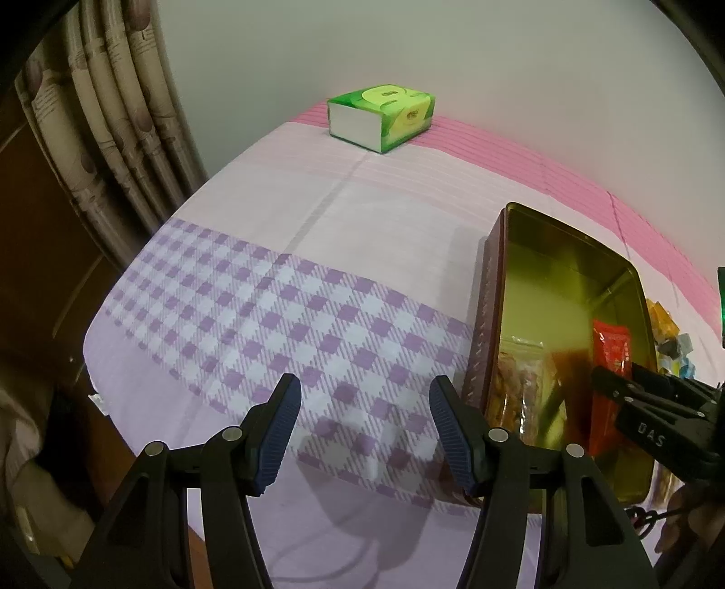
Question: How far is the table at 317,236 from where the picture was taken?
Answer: 24.2 cm.

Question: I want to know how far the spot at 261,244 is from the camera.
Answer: 23.8 cm.

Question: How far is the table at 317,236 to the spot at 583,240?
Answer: 25.4 cm.

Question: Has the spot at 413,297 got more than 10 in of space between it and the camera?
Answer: No.

